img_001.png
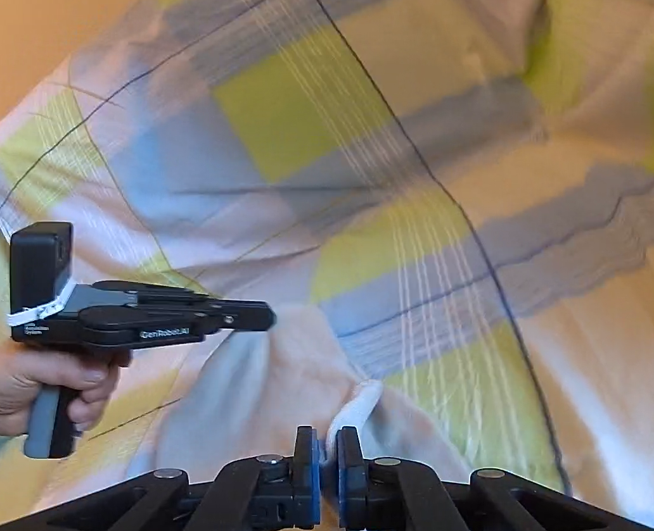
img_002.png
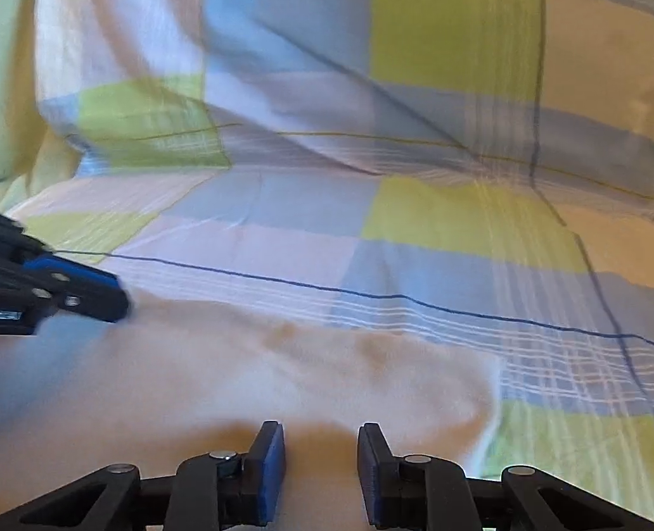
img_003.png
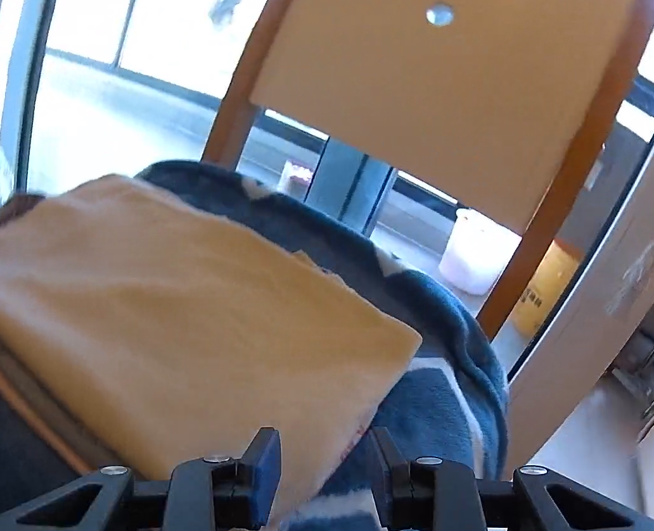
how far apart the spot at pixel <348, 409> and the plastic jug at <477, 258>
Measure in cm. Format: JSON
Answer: {"answer_cm": 177.5}
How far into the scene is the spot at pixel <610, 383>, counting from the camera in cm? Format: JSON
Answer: {"answer_cm": 168.0}
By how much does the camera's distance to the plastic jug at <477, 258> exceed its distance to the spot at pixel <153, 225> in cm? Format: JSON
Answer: {"answer_cm": 159.6}
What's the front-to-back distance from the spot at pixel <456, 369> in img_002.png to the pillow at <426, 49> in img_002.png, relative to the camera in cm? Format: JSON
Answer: {"answer_cm": 24.4}
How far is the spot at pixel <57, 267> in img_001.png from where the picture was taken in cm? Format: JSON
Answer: {"answer_cm": 28.9}
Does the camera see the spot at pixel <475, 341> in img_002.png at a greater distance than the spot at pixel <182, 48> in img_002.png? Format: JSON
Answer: {"answer": false}
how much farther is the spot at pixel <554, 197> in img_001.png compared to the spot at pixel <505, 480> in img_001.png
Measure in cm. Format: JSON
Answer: {"answer_cm": 28.2}
